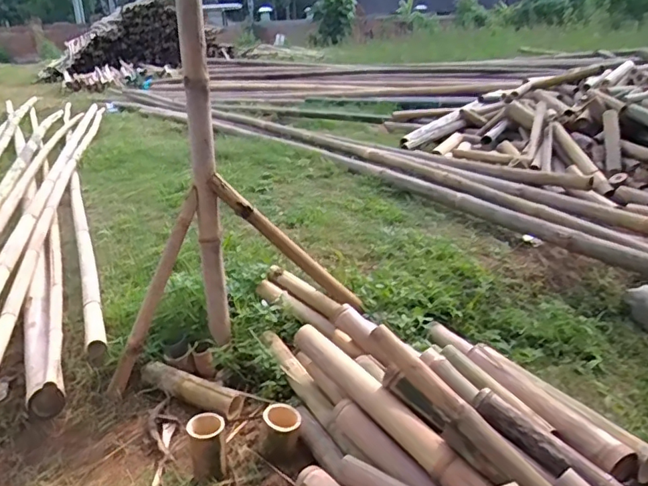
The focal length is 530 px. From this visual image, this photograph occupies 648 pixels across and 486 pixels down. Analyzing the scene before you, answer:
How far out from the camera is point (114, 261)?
179.0 centimetres

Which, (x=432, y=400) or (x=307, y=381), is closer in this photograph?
(x=432, y=400)

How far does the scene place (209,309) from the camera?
53.86 inches

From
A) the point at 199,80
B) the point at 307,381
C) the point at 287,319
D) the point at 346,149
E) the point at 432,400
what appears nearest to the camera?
the point at 432,400

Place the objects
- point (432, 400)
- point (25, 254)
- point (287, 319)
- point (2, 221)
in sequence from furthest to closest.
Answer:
1. point (2, 221)
2. point (25, 254)
3. point (287, 319)
4. point (432, 400)

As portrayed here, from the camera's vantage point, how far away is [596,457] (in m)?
0.98

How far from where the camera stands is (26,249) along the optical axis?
5.632 ft

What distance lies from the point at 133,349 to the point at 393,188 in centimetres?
142.9

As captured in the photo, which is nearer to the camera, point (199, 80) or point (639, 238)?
point (199, 80)

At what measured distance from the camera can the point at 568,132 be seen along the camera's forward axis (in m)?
2.57

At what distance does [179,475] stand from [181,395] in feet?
0.74

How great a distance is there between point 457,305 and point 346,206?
2.911 ft

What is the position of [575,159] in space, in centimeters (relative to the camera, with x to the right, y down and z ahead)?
(112.6, -37.5, 246.8)

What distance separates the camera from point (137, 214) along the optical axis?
7.060ft

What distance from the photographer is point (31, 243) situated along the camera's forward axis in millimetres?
1761

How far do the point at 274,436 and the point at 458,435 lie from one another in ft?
1.31

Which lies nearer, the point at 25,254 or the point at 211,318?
the point at 211,318

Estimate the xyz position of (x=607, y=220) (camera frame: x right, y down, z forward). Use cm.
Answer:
(100.5, -8.0, 196.3)

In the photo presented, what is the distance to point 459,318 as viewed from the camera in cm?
153.2

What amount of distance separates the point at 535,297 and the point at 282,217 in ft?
3.30

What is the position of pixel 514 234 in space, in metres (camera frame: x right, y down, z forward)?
(0.686, -0.030, 1.969)

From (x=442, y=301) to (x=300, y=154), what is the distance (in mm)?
1555

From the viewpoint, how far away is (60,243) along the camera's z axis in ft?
6.12
